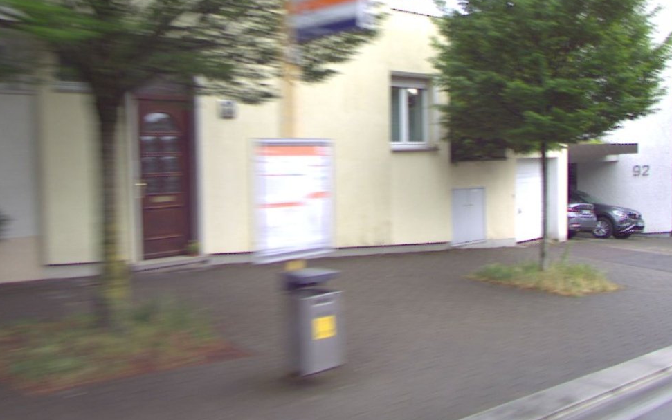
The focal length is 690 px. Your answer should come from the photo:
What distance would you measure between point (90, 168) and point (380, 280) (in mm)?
4449

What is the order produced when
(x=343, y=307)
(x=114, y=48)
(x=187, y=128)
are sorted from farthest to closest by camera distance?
(x=187, y=128)
(x=343, y=307)
(x=114, y=48)

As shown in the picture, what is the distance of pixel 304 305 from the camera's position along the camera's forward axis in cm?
811

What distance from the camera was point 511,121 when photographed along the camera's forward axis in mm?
11172

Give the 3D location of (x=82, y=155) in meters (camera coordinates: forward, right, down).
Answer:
(8.95, -3.43, -0.71)

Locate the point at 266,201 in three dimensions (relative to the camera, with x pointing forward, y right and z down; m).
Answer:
(5.05, -0.52, -0.06)

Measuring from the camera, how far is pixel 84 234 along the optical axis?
9.02m

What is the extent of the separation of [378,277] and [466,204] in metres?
5.80

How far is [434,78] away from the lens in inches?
480

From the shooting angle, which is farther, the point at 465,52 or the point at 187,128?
the point at 465,52

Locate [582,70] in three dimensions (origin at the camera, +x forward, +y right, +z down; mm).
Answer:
(10577, 3604, -1992)

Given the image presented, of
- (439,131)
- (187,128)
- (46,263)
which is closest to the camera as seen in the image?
(46,263)

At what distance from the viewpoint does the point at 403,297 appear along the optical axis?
9197 millimetres

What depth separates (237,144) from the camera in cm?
1093

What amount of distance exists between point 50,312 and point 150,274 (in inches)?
99.7

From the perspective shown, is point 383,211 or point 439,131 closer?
point 383,211

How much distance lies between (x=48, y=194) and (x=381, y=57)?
7.14m

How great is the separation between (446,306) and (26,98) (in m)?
5.91

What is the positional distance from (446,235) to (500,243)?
2.28 meters

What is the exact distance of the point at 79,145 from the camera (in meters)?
8.75

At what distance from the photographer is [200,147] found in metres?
10.3

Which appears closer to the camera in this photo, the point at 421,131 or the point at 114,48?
the point at 114,48

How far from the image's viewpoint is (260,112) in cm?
1123
